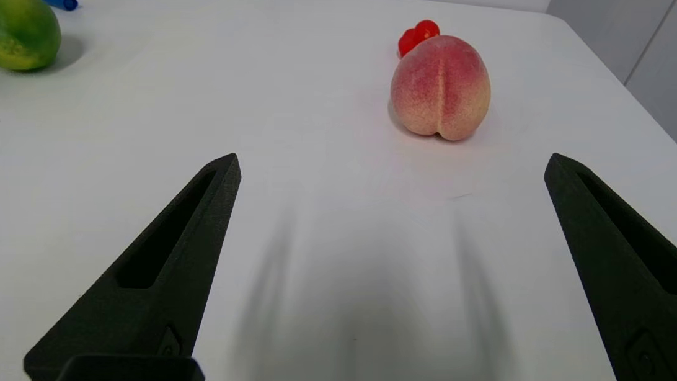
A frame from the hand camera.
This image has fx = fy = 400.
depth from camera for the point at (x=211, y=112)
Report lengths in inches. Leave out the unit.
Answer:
12.3
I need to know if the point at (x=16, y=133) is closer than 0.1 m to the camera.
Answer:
no
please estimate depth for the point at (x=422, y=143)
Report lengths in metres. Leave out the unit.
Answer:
0.297
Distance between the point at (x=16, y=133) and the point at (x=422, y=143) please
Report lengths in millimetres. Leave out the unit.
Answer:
284
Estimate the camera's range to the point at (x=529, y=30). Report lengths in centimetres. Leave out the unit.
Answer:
50.7
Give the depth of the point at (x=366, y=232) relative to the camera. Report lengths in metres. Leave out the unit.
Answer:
0.228
